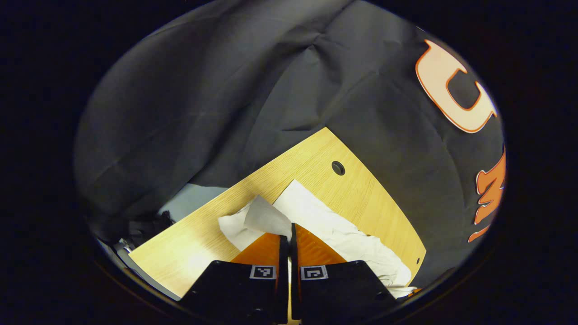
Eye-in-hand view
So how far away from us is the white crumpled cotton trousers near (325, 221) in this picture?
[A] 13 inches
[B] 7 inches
A
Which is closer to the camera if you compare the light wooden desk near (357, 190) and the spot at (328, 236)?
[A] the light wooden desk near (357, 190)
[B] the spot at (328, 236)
B
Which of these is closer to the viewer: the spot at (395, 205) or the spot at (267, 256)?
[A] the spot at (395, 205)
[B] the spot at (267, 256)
B
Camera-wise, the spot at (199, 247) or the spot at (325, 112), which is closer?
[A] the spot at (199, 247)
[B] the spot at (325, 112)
A
